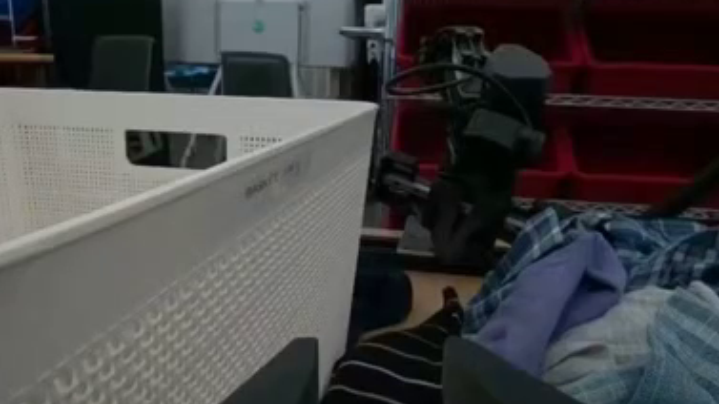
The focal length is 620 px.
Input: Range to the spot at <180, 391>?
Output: Roughly 147 mm.
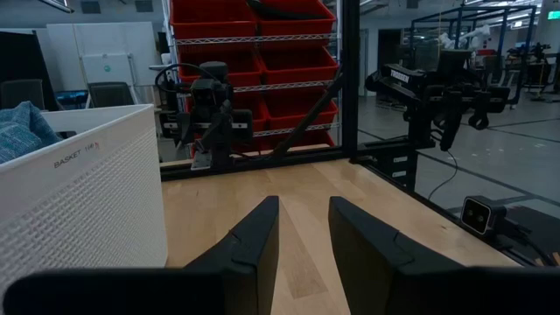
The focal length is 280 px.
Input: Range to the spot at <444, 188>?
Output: Roughly 2531 mm.
